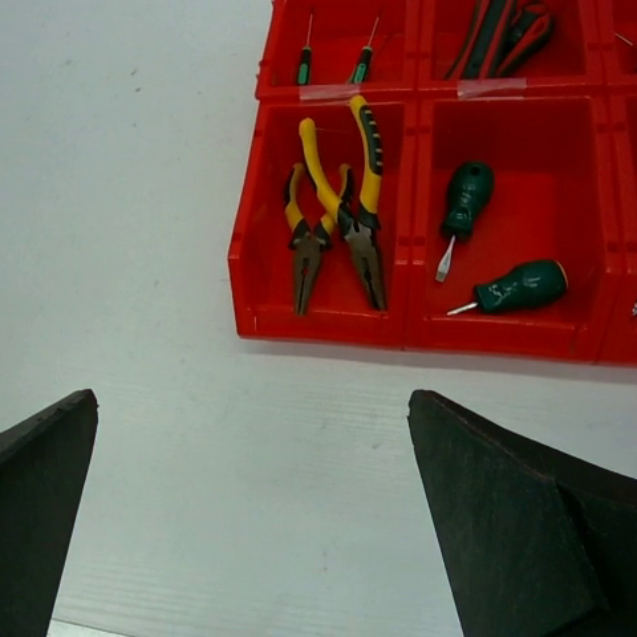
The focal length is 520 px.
fingers to the red tray at (x=567, y=132) forward along the gripper's axis: 10 in
fingertip approach distance the yellow-handled pliers at (x=308, y=242): 9 in
the yellow-handled pliers at (x=308, y=242) L/R of the fingertips: Right
the red tray at (x=567, y=132) horizontal side vs hand: Right
